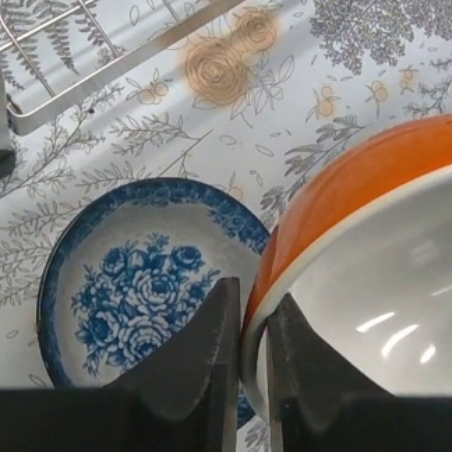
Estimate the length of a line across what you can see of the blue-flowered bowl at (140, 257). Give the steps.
Physical span ≈ 10.8 cm
Edges: (38, 327), (246, 208)
Span in the image = √((246 − 38)² + (327 − 208)²) = 240 px
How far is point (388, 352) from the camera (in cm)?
17.3
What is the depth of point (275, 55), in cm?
35.4
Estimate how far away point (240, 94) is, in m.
0.341
